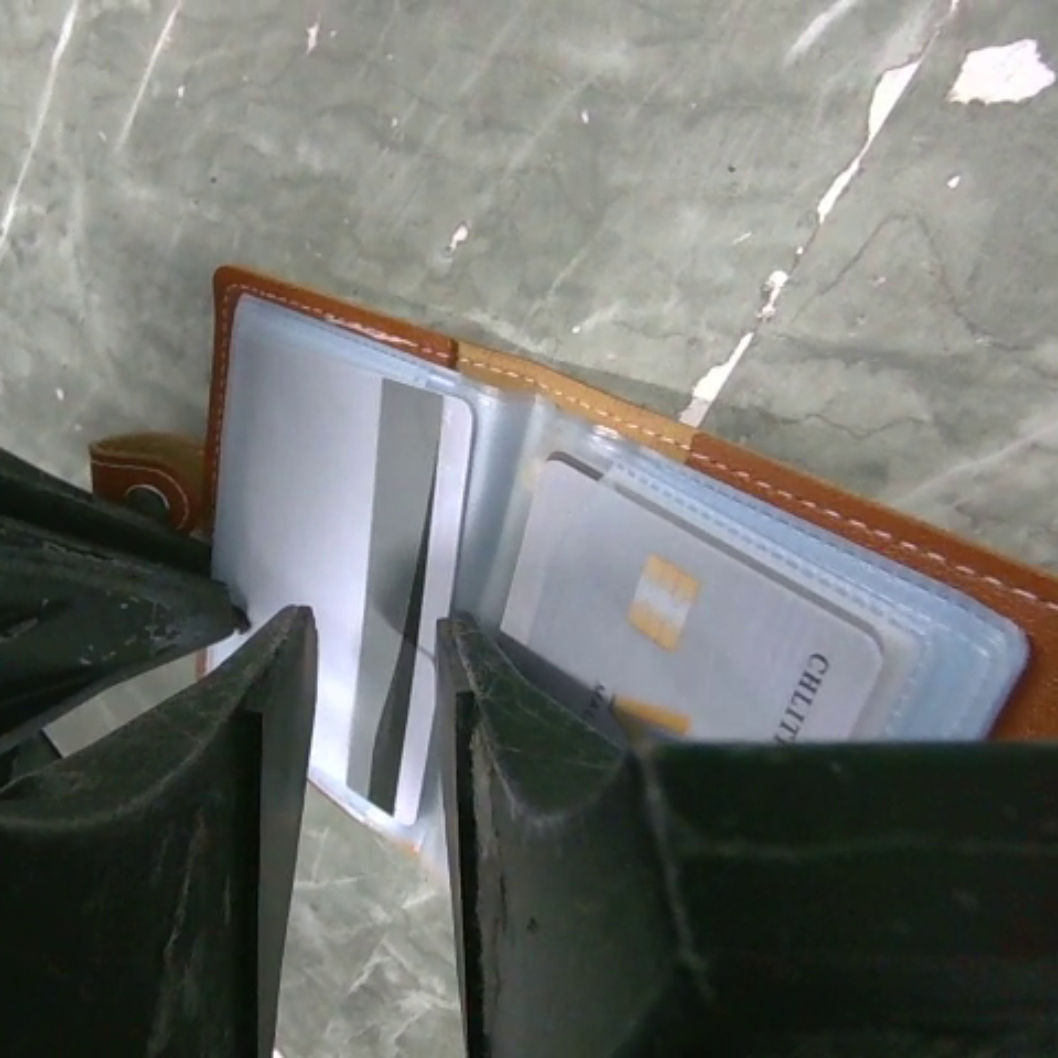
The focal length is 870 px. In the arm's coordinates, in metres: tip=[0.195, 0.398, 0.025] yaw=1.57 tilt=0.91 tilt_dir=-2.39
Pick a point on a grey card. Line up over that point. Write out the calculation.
Grey card: pixel (340, 519)
Going straight down, the gripper lands at: (412, 611)
Offset right in the picture ≈ -0.016 m
Offset up in the picture ≈ 0.014 m
Picture right, in the arm's axes = (cos(yaw), sin(yaw)) = (cos(1.57), sin(1.57)) = (0.001, 1.000)
Picture up, in the arm's axes = (-sin(yaw), cos(yaw)) = (-1.000, 0.001)
Move = offset right × picture right + offset up × picture up = -0.016 × (0.001, 1.000) + 0.014 × (-1.000, 0.001) = (-0.014, -0.016) m
New position = tip + move = (0.195, 0.398) + (-0.014, -0.016) = (0.181, 0.382) m
Distance to move = √((-0.014)² + (-0.016)²) = 0.021 m
Already lined up (within 0.02 m)? 0.021 ≥ 0.02, so no
